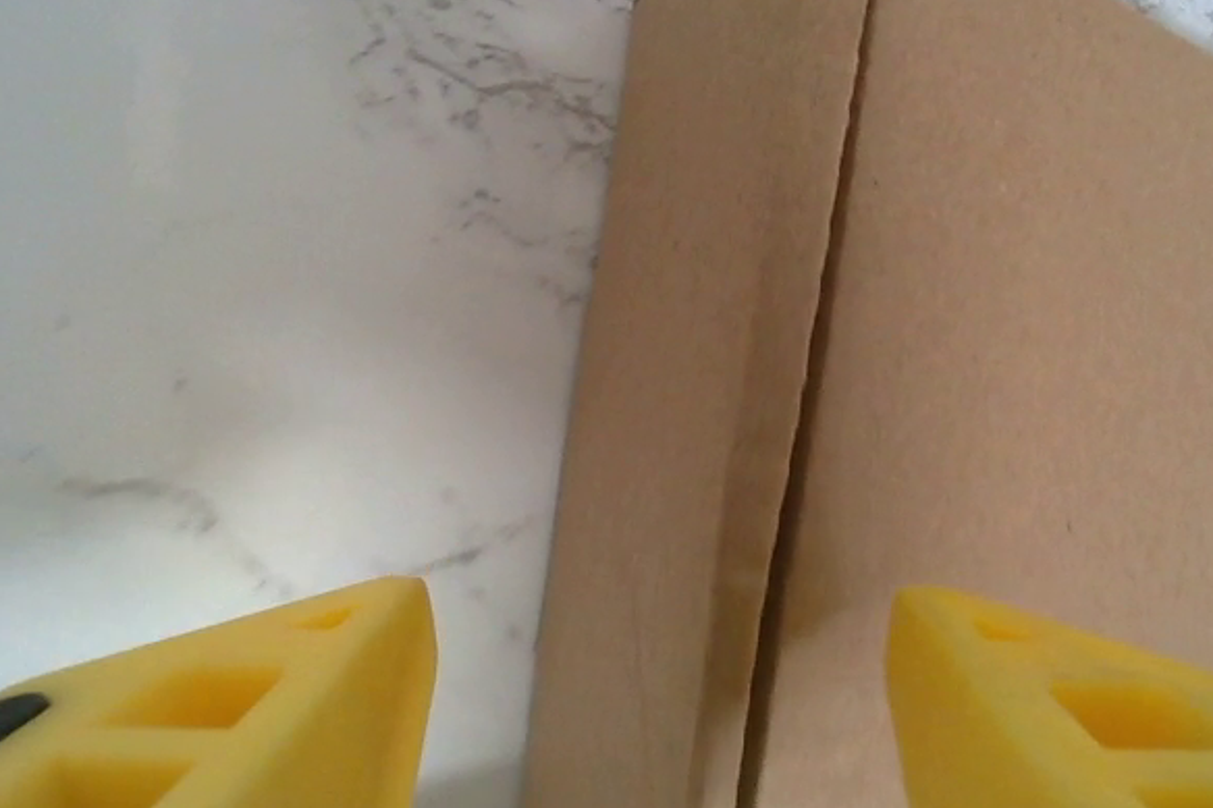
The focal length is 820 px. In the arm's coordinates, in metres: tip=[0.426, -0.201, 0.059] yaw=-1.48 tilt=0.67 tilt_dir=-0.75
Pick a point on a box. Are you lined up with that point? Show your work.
Box: at (956, 312)
Spot straight below the gripper: (536, 538)
Gap right in the picture: about 0.048 m
Gap up in the picture: about 0.037 m
Picture right, in the arm's axes = (cos(yaw), sin(yaw)) = (cos(-1.48), sin(-1.48)) = (0.091, -0.996)
Picture up, in the arm's axes = (-sin(yaw), cos(yaw)) = (0.996, 0.091)
Move = gap right * picture right + gap up * picture up = 0.048 * (0.091, -0.996) + 0.037 * (0.996, 0.091) = (0.041, -0.044) m
Target = tip + move = (0.426, -0.201) + (0.041, -0.044) = (0.467, -0.245) m
Length of the move = sqrt(0.041^2 + (-0.044)^2) = 0.060 m
Lined up (within 0.02 m)? 0.060 >= 0.02, so no
